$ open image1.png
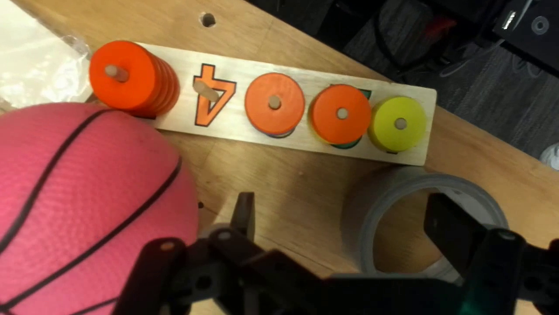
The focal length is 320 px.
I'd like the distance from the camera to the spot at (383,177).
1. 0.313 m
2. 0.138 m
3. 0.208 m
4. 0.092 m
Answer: 3.
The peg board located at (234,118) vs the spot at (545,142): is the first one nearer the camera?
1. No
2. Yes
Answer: 2.
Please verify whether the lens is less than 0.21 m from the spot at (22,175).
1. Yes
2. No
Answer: 1.
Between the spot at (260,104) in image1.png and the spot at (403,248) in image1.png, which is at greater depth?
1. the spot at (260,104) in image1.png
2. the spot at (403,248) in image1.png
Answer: 2.
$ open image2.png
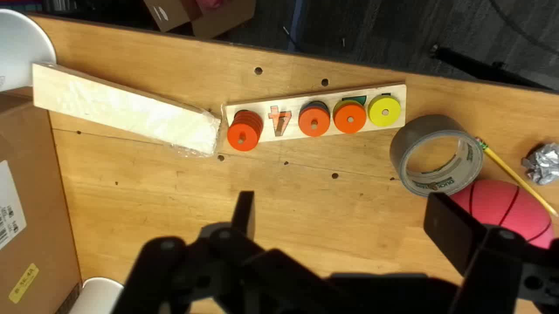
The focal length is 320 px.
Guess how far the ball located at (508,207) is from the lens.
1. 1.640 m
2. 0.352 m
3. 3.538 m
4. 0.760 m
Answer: 2.
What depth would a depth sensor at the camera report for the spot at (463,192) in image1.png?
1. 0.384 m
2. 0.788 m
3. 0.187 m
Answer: 3.
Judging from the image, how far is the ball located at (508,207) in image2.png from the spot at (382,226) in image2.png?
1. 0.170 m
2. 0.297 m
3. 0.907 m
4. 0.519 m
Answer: 1.
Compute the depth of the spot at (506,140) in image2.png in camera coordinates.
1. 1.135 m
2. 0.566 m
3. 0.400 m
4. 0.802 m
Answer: 3.
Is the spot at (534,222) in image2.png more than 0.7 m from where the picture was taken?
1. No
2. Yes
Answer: 1.
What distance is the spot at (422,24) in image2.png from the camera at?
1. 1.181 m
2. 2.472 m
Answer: 1.
